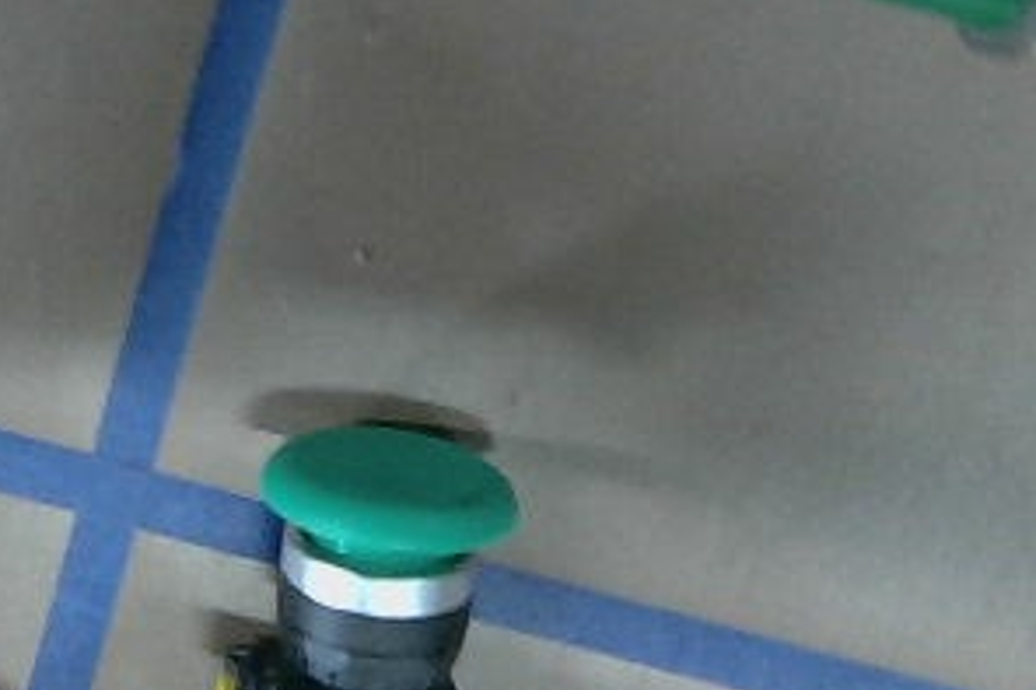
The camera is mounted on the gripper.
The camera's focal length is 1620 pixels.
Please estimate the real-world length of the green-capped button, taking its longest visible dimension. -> 4 cm
